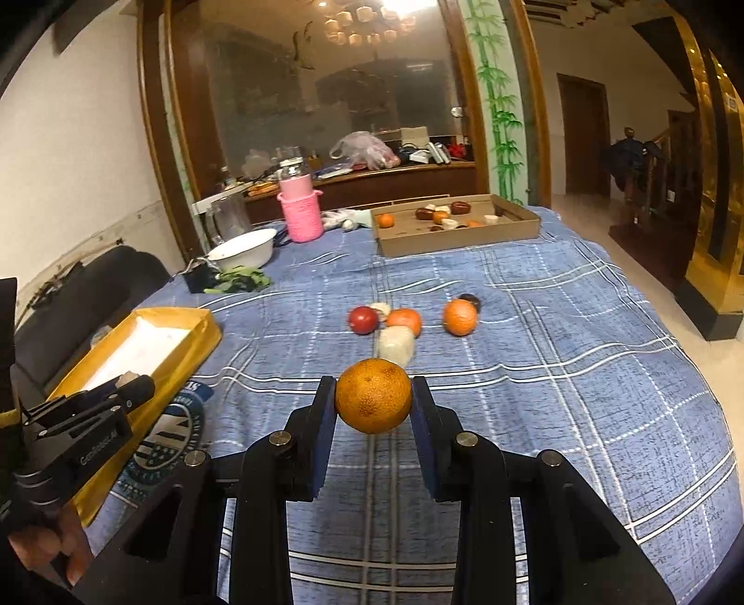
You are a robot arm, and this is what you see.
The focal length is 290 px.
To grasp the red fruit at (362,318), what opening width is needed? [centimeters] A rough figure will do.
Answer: 3
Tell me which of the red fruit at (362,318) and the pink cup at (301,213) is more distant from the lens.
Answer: pink cup
